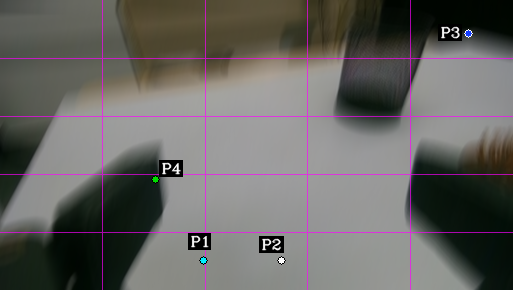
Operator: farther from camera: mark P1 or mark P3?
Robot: mark P3
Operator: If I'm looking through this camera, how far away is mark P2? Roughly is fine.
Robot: 7 inches
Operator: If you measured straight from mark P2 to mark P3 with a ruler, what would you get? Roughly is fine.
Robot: 63 inches
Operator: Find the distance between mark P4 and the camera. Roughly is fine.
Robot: 3 inches
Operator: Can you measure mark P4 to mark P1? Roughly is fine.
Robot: 5 inches
